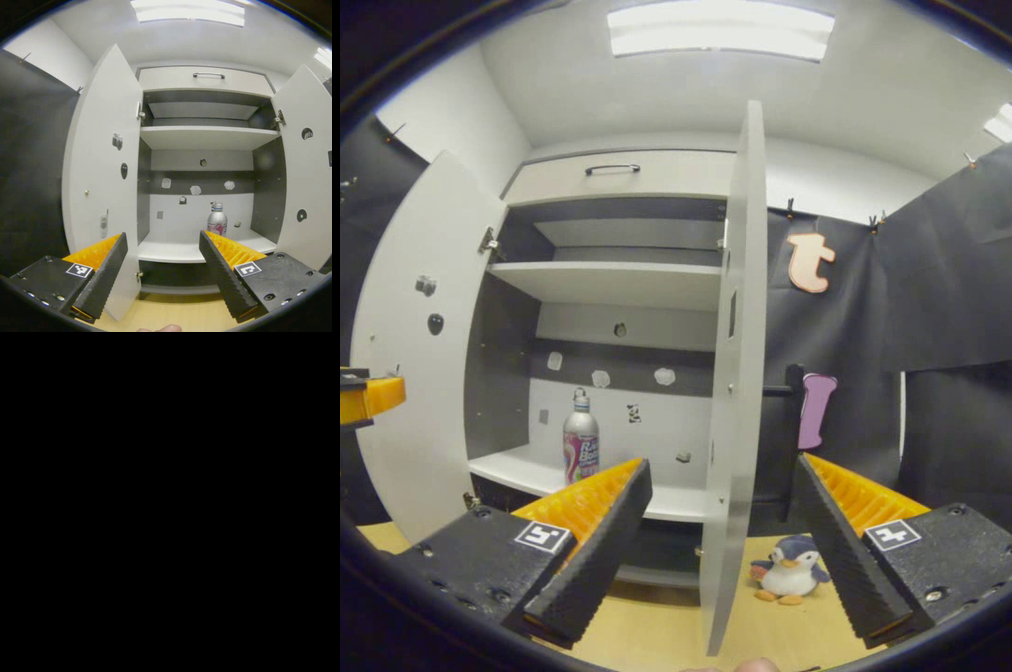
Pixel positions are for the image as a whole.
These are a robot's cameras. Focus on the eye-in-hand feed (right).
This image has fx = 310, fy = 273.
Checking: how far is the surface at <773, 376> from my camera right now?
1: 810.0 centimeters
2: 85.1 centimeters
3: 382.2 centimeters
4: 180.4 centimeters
2
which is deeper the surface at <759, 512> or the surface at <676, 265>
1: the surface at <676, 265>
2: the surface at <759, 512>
2
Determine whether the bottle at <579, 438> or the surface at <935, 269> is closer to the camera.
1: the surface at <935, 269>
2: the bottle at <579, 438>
2
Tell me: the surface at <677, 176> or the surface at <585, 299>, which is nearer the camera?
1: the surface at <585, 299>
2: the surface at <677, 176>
2
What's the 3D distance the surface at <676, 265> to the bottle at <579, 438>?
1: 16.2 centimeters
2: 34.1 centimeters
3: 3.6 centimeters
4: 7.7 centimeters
2
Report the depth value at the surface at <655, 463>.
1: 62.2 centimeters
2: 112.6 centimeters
1
